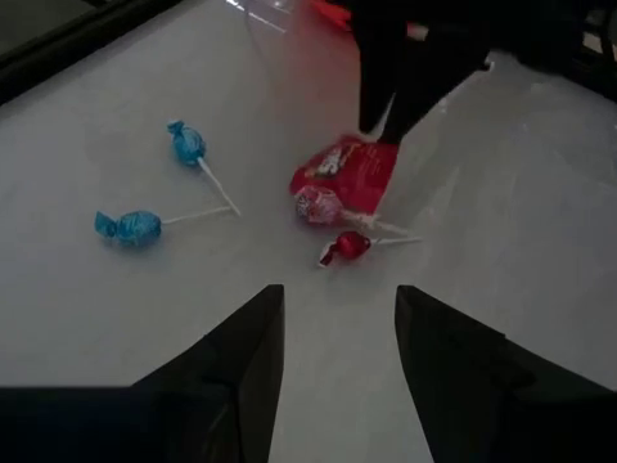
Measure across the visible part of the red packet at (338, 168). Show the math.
Actual span ≈ 5.8 cm
Edge pixels: (310, 160), (387, 182)
Apparent span = √((387 - 310)² + (182 - 160)²) = 80 px
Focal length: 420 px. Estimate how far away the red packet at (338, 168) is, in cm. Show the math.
Depth = focal length · actual span / apparent span = 420 · 5.8 / 80 = 30.4 cm
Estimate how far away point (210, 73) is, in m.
0.36
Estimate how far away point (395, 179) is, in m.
0.34
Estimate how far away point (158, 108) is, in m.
0.33
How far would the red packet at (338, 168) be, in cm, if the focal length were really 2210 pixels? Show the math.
Depth = focal length · actual span / apparent span = 2210 · 5.8 / 80 = 160.2 cm
